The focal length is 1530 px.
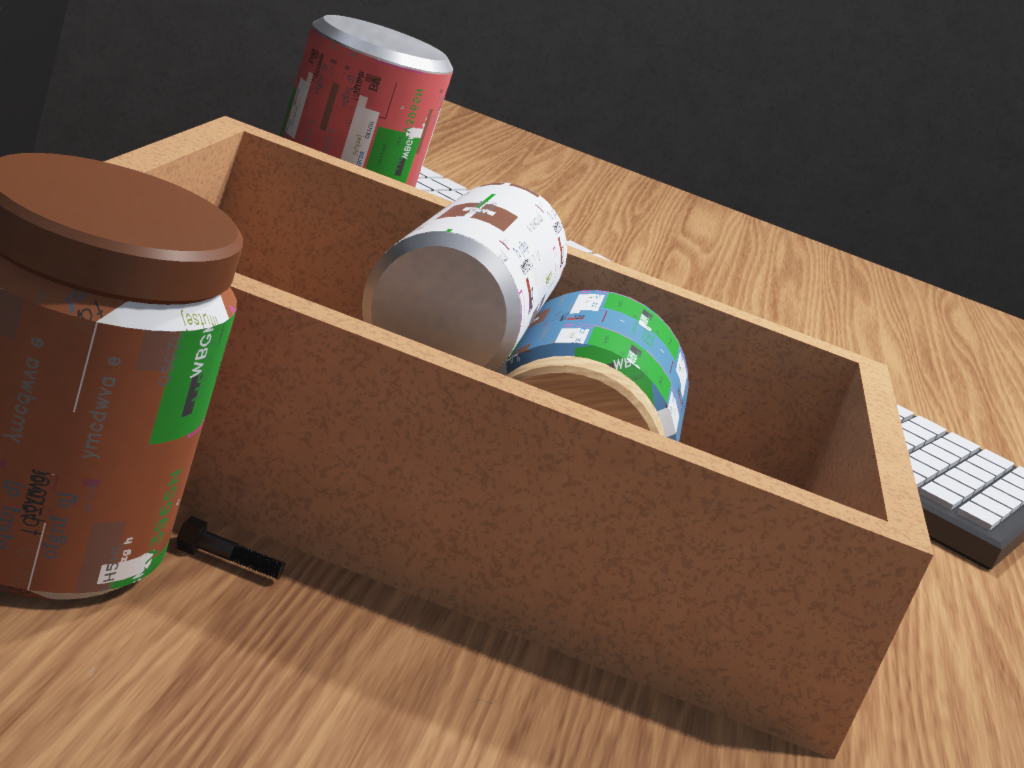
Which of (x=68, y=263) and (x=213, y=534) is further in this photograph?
(x=213, y=534)

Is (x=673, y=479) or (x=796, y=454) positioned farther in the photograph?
(x=796, y=454)

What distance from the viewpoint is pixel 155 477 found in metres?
0.412

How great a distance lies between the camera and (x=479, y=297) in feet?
1.623

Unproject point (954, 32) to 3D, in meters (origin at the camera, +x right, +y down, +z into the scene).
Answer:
(1.168, -0.928, 4.050)

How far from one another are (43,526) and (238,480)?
92mm

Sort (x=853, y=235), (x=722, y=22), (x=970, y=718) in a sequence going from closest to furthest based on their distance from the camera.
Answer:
(x=970, y=718) < (x=722, y=22) < (x=853, y=235)

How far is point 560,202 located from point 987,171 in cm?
344.3

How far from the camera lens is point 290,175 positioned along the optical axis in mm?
647

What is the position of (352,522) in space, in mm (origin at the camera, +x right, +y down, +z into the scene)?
(-50, 43, 482)

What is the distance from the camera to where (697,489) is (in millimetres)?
460

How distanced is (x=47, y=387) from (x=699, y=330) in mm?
320

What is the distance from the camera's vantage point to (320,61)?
669 mm

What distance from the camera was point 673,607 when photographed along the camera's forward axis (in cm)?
47.2

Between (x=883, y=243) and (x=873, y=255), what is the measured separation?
42 millimetres

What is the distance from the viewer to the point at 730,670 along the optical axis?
1.560 feet

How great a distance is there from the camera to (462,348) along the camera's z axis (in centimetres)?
50.0
